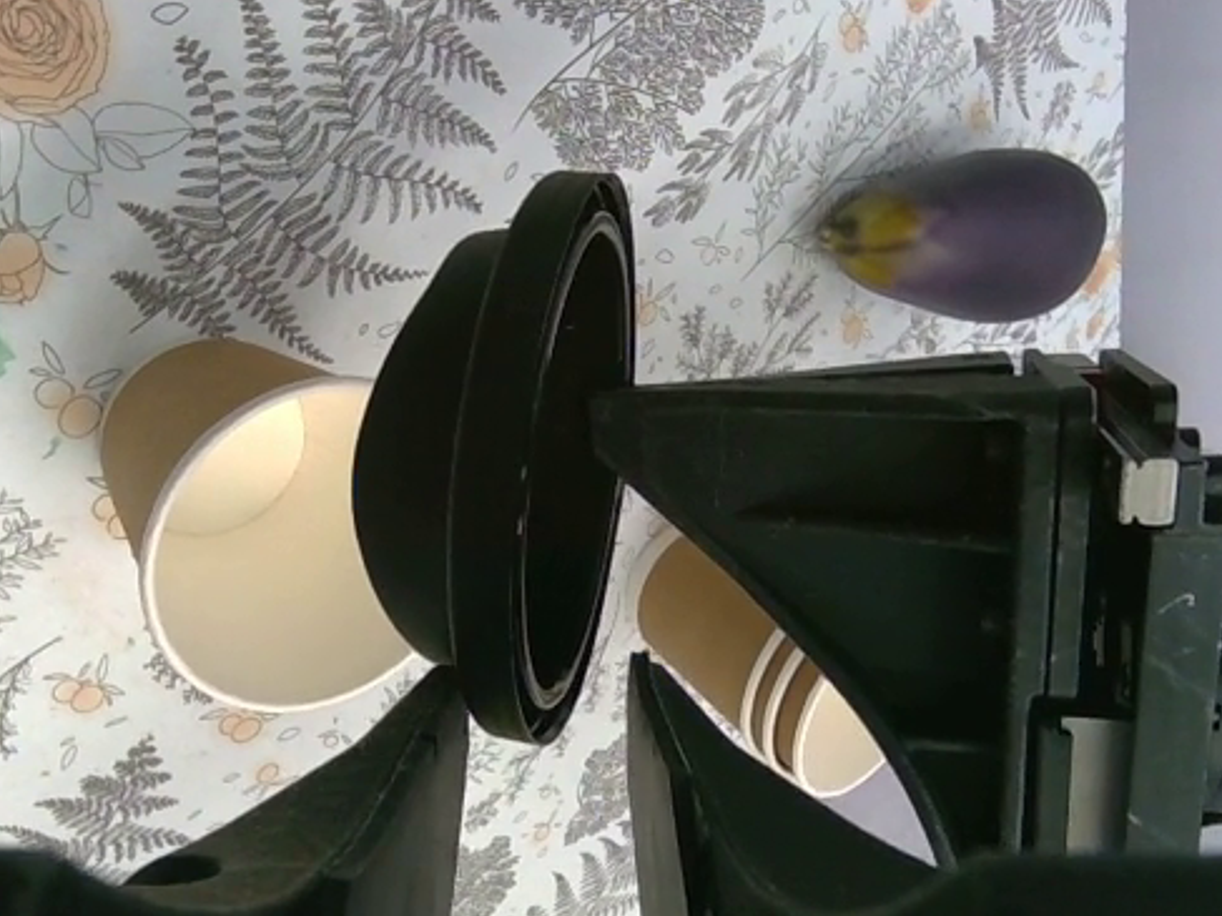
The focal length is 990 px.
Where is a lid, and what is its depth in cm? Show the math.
Location: (485, 495)
Edge pixels: (468, 703), (510, 225)
Size in pixels = sqrt((510 - 468)^2 + (703 - 225)^2) = 480 px
Actual size: about 6.7 cm
Distance = focal length * actual size / size in pixels = 990 * 6.7 / 480 = 13.8 cm
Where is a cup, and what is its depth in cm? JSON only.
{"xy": [217, 425], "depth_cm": 21.0}
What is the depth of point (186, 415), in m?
0.228
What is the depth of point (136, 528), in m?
0.234
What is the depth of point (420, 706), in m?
0.123
